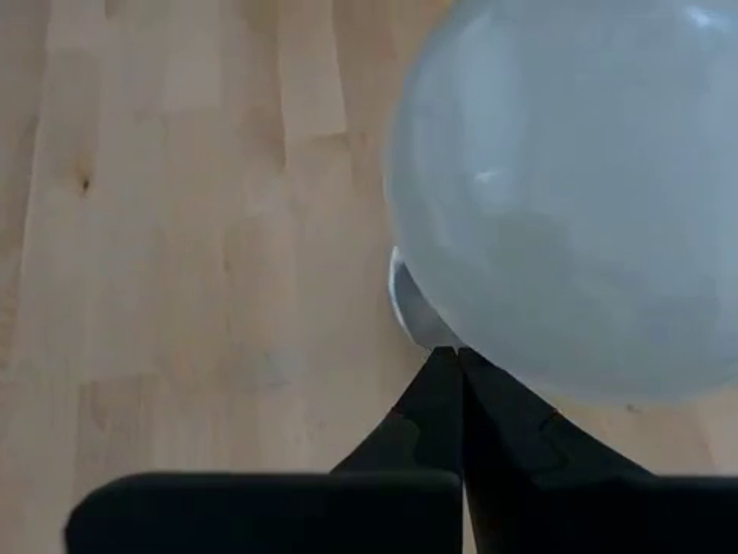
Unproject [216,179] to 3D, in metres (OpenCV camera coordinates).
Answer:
(-0.100, -0.064, 0.339)

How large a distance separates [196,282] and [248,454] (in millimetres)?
108

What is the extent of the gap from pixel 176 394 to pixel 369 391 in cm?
11.0

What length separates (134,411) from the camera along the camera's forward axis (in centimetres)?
29.1

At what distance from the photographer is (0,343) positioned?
312 mm

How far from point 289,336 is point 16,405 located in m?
0.16

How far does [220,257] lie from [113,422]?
11.0 cm

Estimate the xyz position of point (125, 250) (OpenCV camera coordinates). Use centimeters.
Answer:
(-15.2, -1.7, 32.6)

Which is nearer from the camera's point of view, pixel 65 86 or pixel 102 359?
pixel 102 359

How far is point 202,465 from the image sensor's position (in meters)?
0.28

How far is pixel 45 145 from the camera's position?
359 millimetres

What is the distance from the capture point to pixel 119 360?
0.30 metres

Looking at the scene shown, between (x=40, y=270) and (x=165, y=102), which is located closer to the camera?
(x=40, y=270)

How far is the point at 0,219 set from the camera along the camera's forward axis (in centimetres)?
34.2

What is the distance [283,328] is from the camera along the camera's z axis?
30.0 centimetres

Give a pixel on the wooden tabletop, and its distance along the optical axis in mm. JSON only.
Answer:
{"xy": [142, 231], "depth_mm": 330}

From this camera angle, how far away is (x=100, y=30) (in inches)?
15.45

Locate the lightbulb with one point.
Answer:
(621,194)
